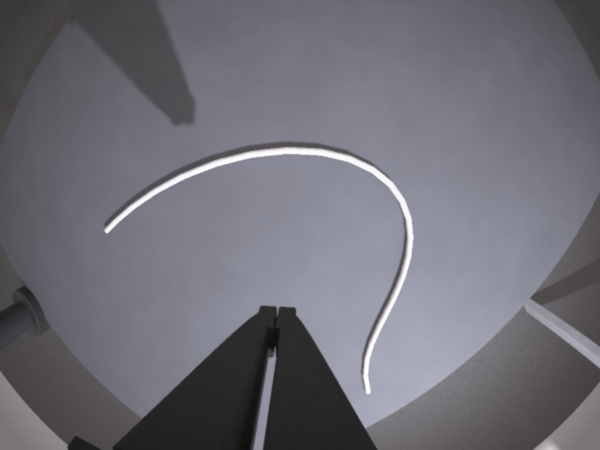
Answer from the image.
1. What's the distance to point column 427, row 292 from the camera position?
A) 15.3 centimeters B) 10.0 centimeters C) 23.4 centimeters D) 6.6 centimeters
C) 23.4 centimeters
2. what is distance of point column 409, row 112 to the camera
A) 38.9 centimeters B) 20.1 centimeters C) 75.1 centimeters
B) 20.1 centimeters
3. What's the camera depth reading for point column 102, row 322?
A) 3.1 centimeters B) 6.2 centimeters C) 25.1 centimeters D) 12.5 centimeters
C) 25.1 centimeters
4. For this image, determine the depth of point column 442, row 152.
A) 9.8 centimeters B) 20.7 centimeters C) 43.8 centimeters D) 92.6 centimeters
B) 20.7 centimeters
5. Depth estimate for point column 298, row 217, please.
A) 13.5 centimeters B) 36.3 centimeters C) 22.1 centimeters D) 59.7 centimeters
C) 22.1 centimeters
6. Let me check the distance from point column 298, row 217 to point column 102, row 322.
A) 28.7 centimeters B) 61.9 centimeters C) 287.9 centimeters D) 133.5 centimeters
A) 28.7 centimeters
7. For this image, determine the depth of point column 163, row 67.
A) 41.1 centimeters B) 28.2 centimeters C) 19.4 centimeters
C) 19.4 centimeters
